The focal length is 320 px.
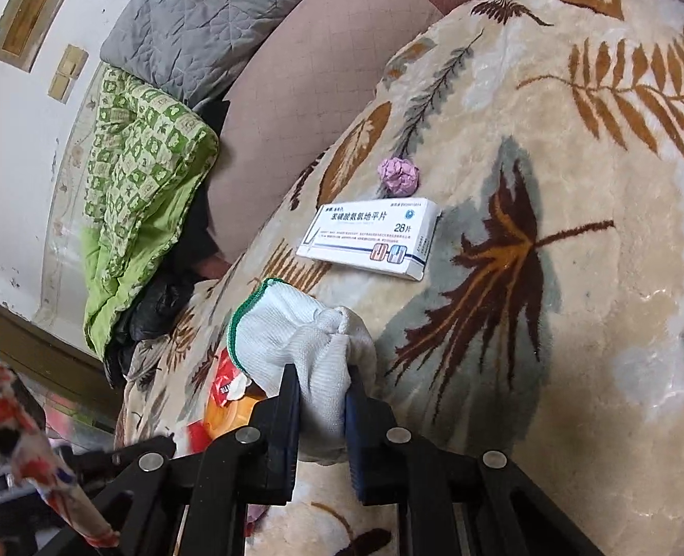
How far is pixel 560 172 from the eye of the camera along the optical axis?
118mm

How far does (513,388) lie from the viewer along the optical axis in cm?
10.0

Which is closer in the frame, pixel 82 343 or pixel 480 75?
pixel 480 75

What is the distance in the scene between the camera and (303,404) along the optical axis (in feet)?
0.340

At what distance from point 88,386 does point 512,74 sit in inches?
59.00

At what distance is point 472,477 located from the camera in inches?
2.57

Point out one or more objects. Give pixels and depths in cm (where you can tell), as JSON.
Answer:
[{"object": "grey quilted cushion", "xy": [220, 9]}, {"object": "green patterned cloth", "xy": [143, 179], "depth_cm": 47.3}, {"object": "leaf-patterned blanket", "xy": [579, 296], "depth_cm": 9.3}, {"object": "pink paper ball", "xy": [398, 174], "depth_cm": 20.7}, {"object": "white knit glove", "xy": [308, 343], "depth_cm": 11.8}, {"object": "white medicine box", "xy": [368, 237], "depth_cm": 20.1}]

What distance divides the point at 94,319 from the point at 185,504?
31.02 inches

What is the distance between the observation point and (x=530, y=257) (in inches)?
4.67

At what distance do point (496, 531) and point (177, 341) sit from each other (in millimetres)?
625

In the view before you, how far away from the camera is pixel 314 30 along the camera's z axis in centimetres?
38.7

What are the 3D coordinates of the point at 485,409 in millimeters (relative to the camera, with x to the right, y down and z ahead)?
(56, 49, 105)

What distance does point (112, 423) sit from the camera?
928 millimetres

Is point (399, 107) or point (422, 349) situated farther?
point (399, 107)

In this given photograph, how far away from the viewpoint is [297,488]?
0.517 feet

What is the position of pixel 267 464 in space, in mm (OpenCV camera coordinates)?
(-18, 47, 68)

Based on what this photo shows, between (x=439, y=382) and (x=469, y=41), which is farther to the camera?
(x=469, y=41)

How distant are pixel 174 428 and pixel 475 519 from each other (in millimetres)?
437
